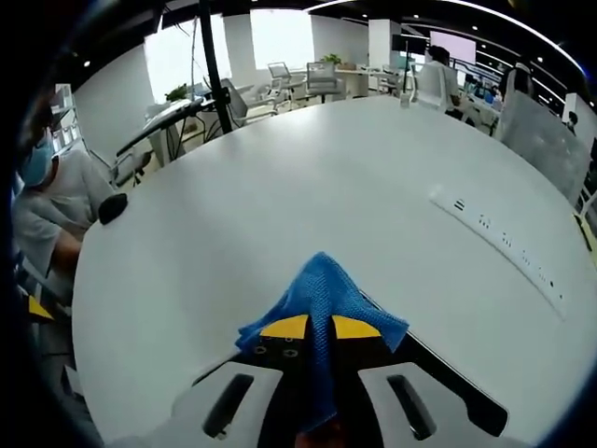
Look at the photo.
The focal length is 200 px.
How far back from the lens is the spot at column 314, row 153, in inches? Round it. 12 in.
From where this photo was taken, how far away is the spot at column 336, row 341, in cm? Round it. 8 cm.
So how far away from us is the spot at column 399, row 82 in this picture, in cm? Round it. 294 cm.
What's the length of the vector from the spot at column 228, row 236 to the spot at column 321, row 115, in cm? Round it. 42 cm.
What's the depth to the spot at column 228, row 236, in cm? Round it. 20 cm.
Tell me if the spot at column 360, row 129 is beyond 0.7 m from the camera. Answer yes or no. No.
